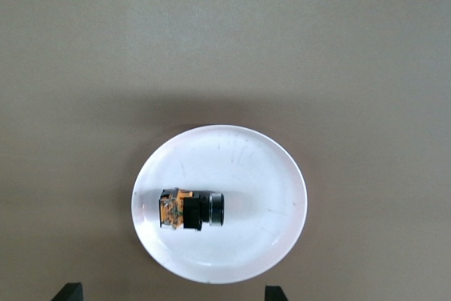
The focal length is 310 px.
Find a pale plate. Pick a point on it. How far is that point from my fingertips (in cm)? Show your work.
Where the fingertips would meet: at (176, 292), depth: about 16.4 cm
Pale plate: at (231, 160), depth: about 32.8 cm
Forward = object depth - fingertip depth = 32.8 - 16.4 = 16.4 cm
Right of the fingertips: about 4.7 cm
Down from the fingertips: about -8.0 cm
Total distance = sqrt(forward^2 + right^2 + down^2) = sqrt(16.4^2 + 4.7^2 + (-8.0)^2) = 18.8 cm
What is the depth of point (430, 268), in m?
0.378
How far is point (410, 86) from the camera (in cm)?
30.4
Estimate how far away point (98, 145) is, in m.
0.325
